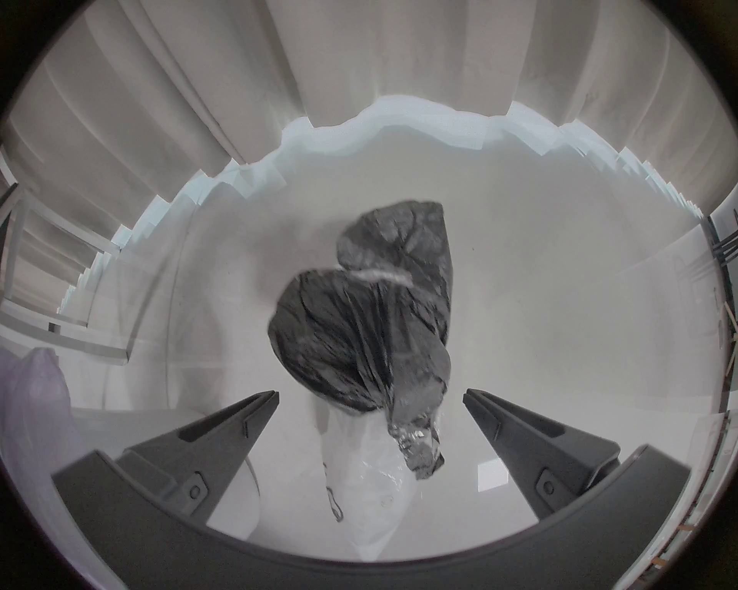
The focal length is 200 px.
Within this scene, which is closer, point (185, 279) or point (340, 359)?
point (340, 359)

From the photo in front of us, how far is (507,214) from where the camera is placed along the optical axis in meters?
0.202

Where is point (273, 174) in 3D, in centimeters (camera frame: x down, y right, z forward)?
(-19.5, -15.2, 27.3)

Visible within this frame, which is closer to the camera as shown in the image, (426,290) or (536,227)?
(426,290)

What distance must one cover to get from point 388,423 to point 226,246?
290mm

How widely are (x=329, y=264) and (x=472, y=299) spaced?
151 millimetres

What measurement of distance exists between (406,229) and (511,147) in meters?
0.347

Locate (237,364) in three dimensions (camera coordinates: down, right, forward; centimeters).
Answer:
(7.6, -14.5, 19.1)

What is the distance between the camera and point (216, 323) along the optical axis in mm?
208

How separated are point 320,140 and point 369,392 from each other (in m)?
0.378

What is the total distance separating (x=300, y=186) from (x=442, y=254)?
0.250 meters

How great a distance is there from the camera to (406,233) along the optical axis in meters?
0.088

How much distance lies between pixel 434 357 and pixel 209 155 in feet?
1.312

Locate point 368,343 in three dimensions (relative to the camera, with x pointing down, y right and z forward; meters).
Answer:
(0.021, 0.000, 0.087)

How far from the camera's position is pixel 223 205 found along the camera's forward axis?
271mm

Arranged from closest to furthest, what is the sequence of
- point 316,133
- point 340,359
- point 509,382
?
point 340,359, point 509,382, point 316,133

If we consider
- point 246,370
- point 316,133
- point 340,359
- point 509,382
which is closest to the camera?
point 340,359

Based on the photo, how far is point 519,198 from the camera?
0.208 metres

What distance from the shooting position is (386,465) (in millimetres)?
89

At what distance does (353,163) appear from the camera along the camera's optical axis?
256 millimetres

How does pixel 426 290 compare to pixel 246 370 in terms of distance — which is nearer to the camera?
pixel 426 290

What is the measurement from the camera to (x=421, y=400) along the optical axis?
9.8 centimetres

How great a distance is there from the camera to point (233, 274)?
22.5 cm
